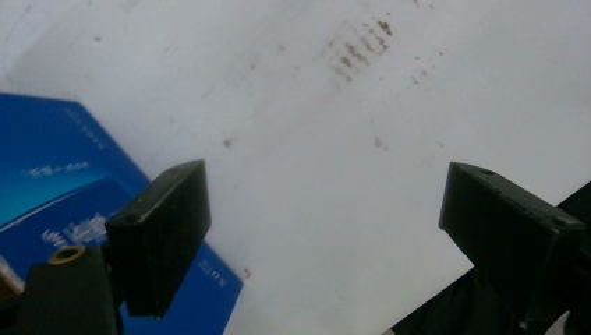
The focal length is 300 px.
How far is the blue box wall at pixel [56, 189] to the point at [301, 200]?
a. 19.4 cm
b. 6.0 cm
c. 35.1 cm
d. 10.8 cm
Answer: a
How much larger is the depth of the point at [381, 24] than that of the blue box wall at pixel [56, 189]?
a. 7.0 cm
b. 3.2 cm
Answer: a
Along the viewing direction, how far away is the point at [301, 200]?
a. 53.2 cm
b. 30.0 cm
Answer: b
